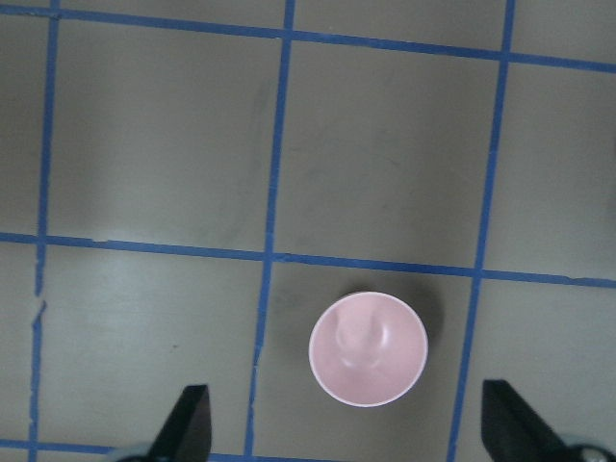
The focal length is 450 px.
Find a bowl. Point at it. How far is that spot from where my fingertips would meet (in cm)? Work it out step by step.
Where the fingertips would meet: at (343, 393), depth ~ 16.0 cm
Bowl: at (369, 339), depth ~ 50.2 cm
Ahead = object depth - fingertip depth = 50.2 - 16.0 = 34.2 cm
Right of the fingertips ~ 5.5 cm
Down from the fingertips ~ 6.2 cm
Distance = sqrt(ahead**2 + right**2 + down**2) = sqrt(34.2**2 + 5.5**2 + 6.2**2) = 35.2 cm
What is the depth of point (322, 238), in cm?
49.2
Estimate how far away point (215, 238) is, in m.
0.487
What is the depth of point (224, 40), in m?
0.466
